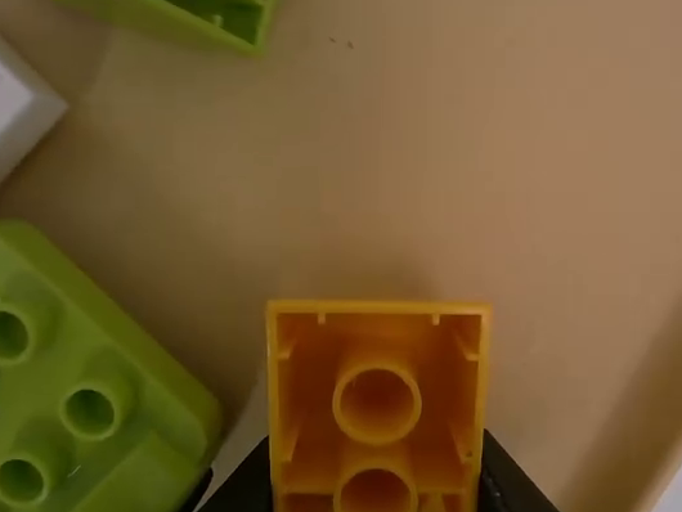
How far ahead, along the approach direction, is the white block at pixel (x=3, y=106) from the gripper fingers?
0.9 centimeters.
What's the range from the camera to the bright green block at pixel (x=85, y=435)?
A) 6.8 centimeters
B) 13.3 centimeters
A) 6.8 centimeters
Are the gripper and the white block at pixel (x=3, y=106) aligned to within 5 centimeters?
A) No
B) Yes
A) No
Horizontal and vertical move so the jaws point at the orange block at pixel (x=380, y=382)?
A) right 0.1 centimeters; down 2.1 centimeters
B) right 0.1 centimeters; up 2.1 centimeters
B) right 0.1 centimeters; up 2.1 centimeters
